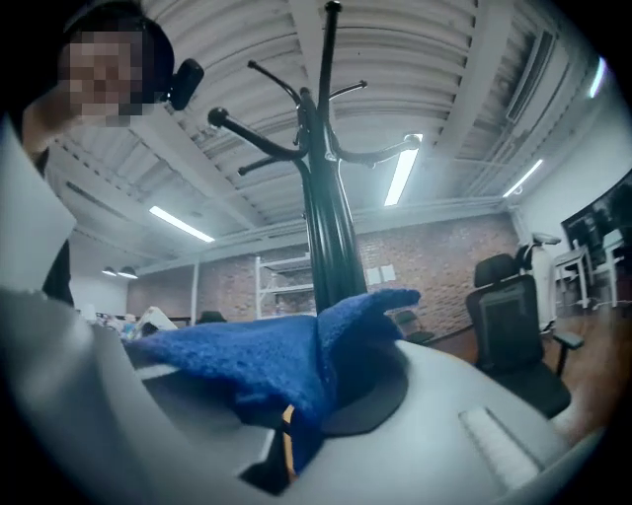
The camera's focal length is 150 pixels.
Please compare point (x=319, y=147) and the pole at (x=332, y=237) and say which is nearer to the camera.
The pole at (x=332, y=237).
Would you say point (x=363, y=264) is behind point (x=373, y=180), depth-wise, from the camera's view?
Yes.
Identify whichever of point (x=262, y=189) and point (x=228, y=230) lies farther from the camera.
Point (x=228, y=230).
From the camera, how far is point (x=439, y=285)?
Approx. 243 centimeters.
